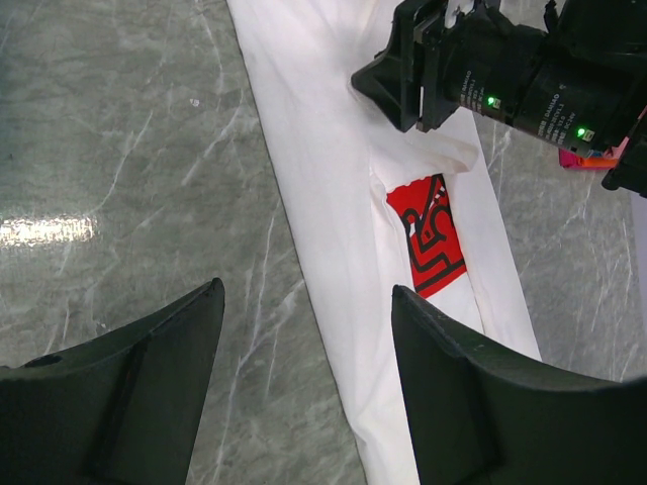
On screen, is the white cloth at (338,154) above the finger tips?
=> yes
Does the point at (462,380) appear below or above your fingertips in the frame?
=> below
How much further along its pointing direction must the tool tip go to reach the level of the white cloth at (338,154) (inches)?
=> 8.7
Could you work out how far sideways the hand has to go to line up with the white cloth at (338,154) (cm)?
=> right 1.8
